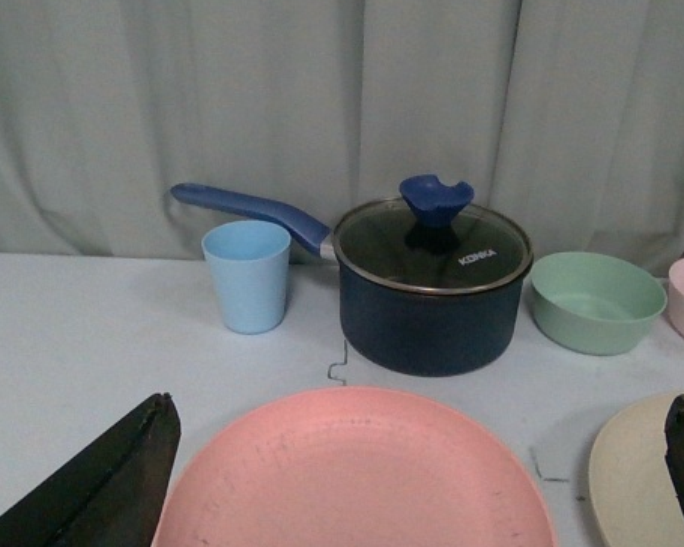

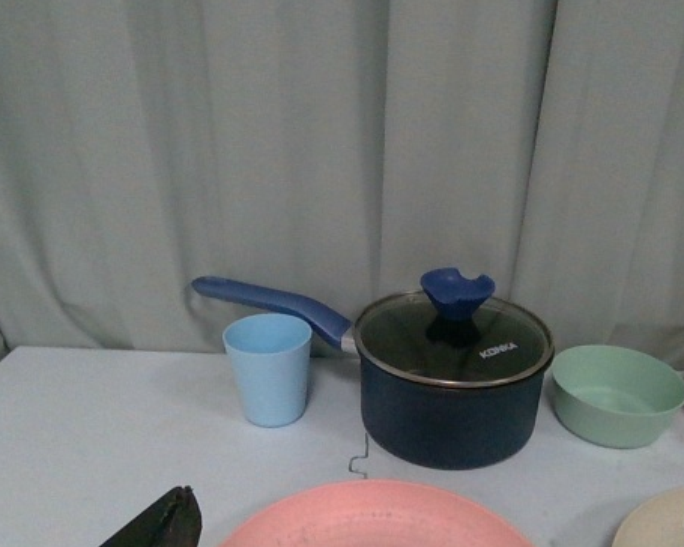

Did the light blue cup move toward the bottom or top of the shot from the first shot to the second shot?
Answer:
bottom
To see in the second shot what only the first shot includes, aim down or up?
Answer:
down
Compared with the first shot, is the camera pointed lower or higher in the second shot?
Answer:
higher
